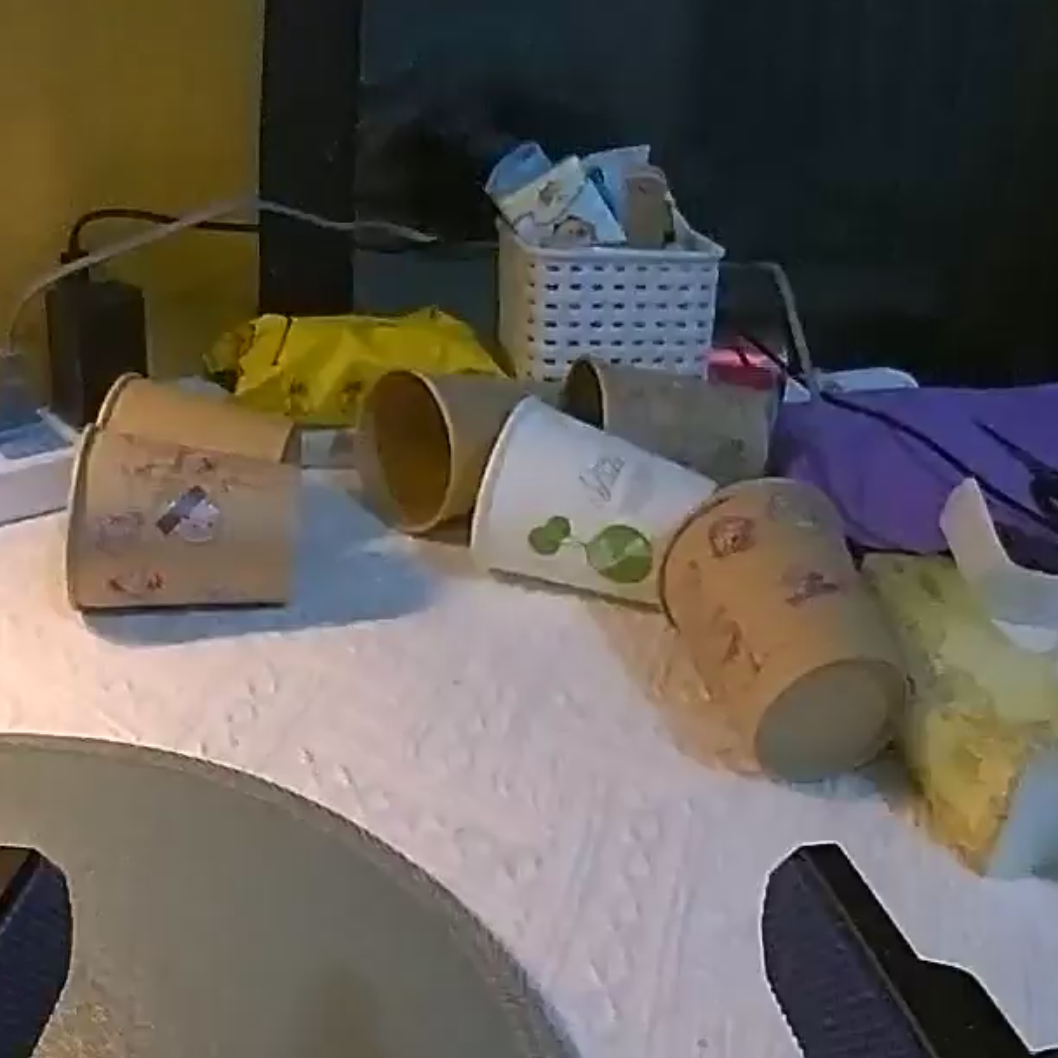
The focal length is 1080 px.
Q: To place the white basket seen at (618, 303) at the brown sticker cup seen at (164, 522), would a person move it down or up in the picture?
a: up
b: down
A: b
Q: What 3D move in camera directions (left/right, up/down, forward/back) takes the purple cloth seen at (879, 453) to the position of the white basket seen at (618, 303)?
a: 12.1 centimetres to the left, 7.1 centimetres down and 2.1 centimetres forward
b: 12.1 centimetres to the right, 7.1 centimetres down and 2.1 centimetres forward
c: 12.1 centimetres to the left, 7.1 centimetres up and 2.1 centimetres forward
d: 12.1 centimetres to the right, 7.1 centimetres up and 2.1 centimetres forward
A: c
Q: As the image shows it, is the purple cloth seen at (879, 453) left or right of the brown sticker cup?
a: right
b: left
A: a
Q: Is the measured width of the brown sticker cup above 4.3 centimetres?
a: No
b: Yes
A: b
